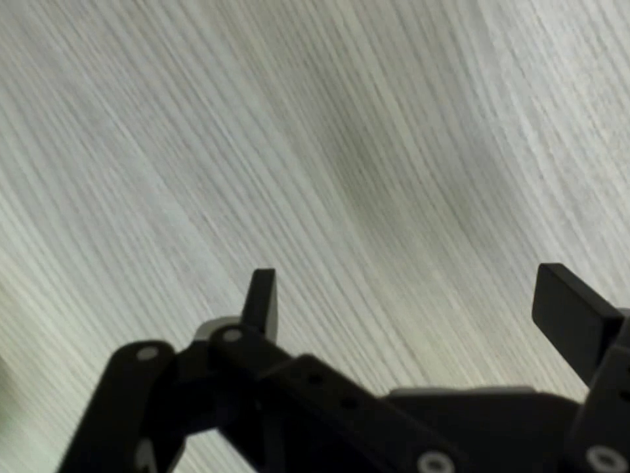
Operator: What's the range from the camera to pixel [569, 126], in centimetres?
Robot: 18.0 centimetres
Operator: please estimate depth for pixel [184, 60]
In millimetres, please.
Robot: 189 millimetres
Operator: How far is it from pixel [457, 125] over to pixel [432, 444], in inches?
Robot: 5.4 inches
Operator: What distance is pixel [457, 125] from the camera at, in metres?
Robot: 0.185 metres
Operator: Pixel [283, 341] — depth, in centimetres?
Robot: 22.9 centimetres
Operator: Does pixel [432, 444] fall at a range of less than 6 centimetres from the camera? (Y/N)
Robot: N
